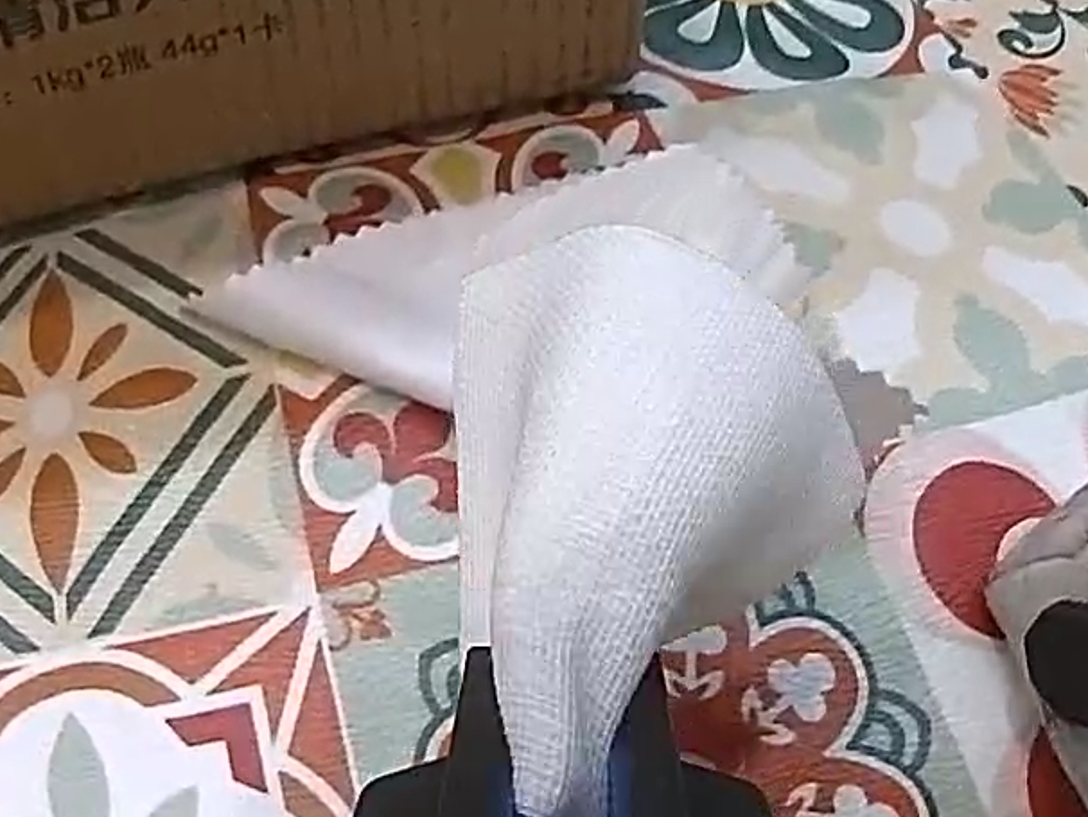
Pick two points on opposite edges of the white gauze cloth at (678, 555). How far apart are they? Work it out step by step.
True size ≈ 4.6 cm
Endpoints: (460, 563), (826, 551)
Apparent size = √((826 − 460)² + (563 − 551)²) = 366 px
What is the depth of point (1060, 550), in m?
0.155
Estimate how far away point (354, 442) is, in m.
0.193
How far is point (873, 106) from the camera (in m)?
0.251
